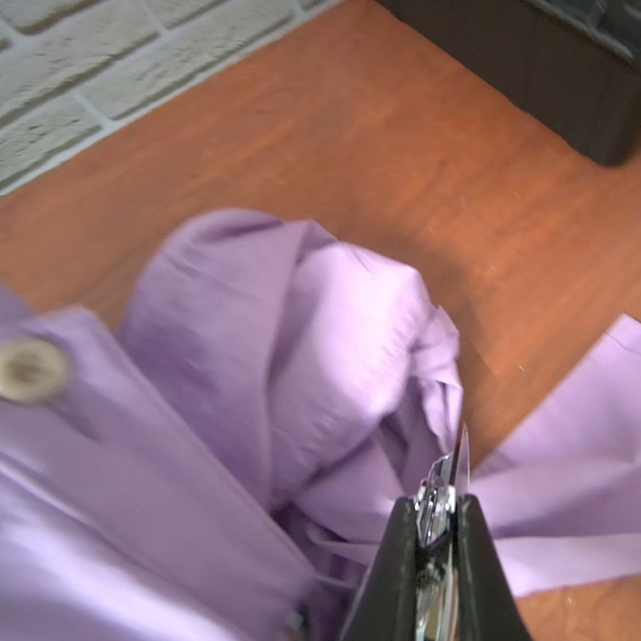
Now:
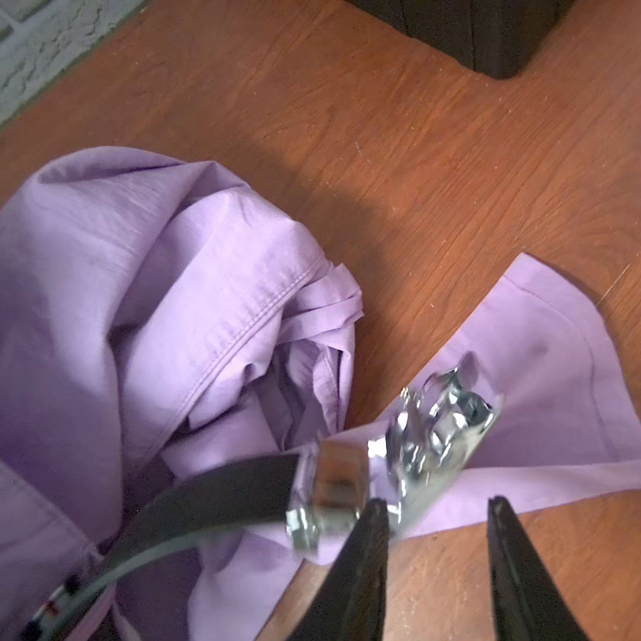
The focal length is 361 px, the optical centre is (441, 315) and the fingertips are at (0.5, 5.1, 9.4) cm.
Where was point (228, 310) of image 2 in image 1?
[366, 351]
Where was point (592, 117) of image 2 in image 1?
out of view
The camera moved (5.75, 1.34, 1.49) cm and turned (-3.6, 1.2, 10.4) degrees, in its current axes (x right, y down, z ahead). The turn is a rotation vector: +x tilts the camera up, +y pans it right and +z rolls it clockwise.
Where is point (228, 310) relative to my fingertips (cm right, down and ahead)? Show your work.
Same point in image 1: (366, 351)
Lens distortion: small
Without the rotation = (366, 351) rotated by (3.6, -1.2, -10.4) degrees = (364, 342)
Shift in x = 364 - 228 = 136 px
Pixels from centre = 364 - 441 = -77 px
Depth = (focal length · move right - pixels from centre · move ahead) / shift = (361 · 5.75 - (-77) · 1.49) / 136 = (2075.75 - (-114.73)) / 136 = 2190.48 / 136 = 16.1 cm
Right of the camera = (x - centre x) · depth / focal length = (228 - 441) · 16.1 / 361 = -9.5 cm
Down from the camera = (y - centre y) · depth / focal length = (310 - 315) · 16.1 / 361 = -0.2 cm
From the fingertips = (right, down, depth) - fingertips = (-9.5, -0.2, 16.1) - (0.5, 5.1, 9.4) = (-10.0, -5.3, 6.7) cm
Is that point where the fingertips would close? no
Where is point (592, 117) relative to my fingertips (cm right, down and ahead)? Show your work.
Same point in image 1: out of view, so can't triangulate
Depth ≈ 25.2 cm
Right of the camera ≈ 10.6 cm
Down from the camera ≈ -12.9 cm
From the fingertips = (right, down, depth) - fingertips = (10.6, -12.9, 25.2) - (0.5, 5.1, 9.4) = (10.1, -18.0, 15.8) cm
Is that point where the fingertips would close? no
